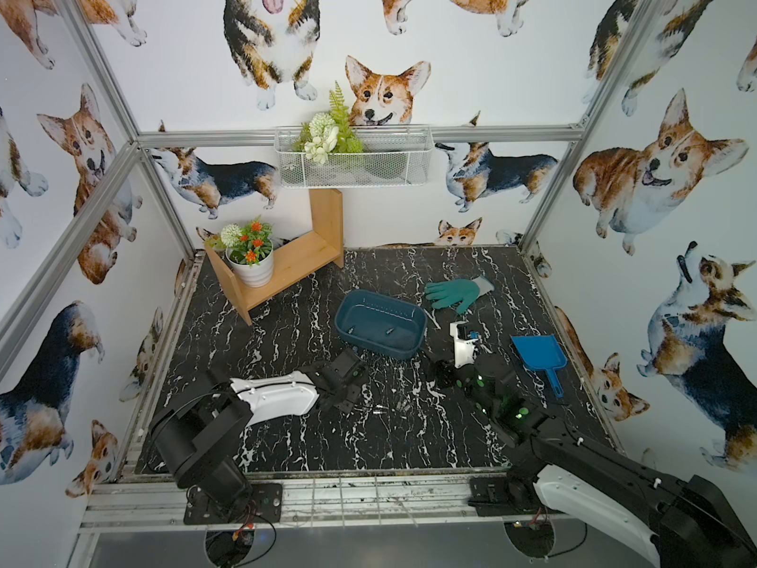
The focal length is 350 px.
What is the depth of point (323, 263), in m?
1.11
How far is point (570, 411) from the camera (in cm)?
87.6
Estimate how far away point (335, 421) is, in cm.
86.2
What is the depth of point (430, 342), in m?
1.01
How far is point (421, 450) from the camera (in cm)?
82.1
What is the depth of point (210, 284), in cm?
115.4
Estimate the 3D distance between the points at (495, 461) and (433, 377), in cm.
25.6
